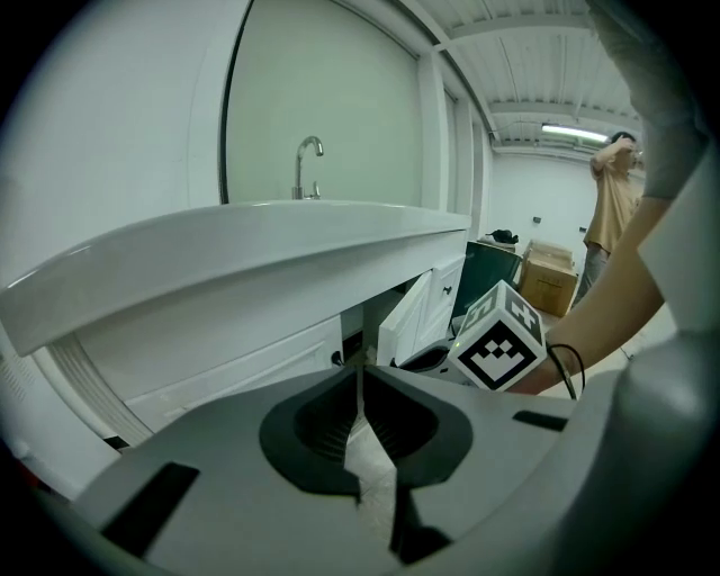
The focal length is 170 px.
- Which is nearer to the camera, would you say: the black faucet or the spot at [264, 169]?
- I can't see the black faucet here.
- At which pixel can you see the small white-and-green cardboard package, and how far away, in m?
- I don't see the small white-and-green cardboard package anywhere in the frame.
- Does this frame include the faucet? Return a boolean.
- True
